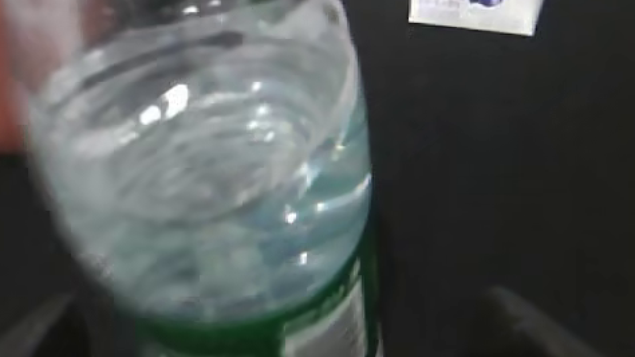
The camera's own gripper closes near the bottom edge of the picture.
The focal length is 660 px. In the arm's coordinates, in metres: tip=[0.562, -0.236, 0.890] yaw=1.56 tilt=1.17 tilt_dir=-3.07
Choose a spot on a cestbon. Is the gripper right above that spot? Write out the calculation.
Cestbon: pixel (219, 219)
Where the gripper would land: (282, 345)
Error right in the picture ≈ -0.004 m
Error up in the picture ≈ 0.005 m
Picture right, in the arm's axes = (cos(yaw), sin(yaw)) = (cos(1.56), sin(1.56)) = (0.011, 1.000)
Picture up, in the arm's axes = (-sin(yaw), cos(yaw)) = (-1.000, 0.011)
Move = error right · picture right + error up · picture up = -0.004 · (0.011, 1.000) + 0.005 · (-1.000, 0.011) = (-0.005, -0.004) m
Target = tip + move = (0.562, -0.236) + (-0.005, -0.004) = (0.557, -0.240) m
Length of the move = √((-0.005)² + (-0.004)²) = 0.006 m
Lined up (within 0.02 m)? 0.006 < 0.02, so yes
